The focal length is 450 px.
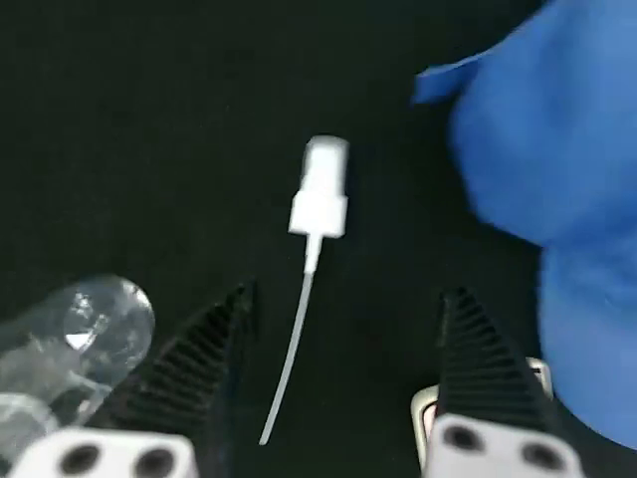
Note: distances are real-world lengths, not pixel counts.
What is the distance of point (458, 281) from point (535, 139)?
0.245ft

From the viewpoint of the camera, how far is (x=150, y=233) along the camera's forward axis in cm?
18.9

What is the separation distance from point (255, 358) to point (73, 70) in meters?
0.142

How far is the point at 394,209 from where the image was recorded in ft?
0.708

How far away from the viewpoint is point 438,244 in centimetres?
22.0

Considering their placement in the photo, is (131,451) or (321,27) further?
(321,27)

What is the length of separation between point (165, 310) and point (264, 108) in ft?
0.319

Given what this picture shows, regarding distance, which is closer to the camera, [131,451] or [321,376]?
[131,451]

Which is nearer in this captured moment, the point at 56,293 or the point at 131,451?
the point at 131,451

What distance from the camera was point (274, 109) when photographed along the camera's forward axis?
201 millimetres

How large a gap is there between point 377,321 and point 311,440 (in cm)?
6.2

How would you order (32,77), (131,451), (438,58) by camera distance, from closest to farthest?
(131,451) < (32,77) < (438,58)

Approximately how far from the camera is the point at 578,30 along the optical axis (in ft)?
0.547

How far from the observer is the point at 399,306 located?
8.43 inches

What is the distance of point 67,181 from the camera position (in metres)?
0.182

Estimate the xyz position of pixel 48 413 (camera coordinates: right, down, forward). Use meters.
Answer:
(-0.107, 0.072, 0.182)

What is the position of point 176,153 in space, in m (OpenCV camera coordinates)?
(-0.057, -0.034, 0.191)

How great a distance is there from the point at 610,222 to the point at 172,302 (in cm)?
17.7

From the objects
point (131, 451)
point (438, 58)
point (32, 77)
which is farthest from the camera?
point (438, 58)

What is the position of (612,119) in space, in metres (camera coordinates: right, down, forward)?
(0.105, -0.040, 0.159)

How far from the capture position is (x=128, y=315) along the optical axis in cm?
18.7

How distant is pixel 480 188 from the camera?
0.659 feet

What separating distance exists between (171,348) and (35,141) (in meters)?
0.125
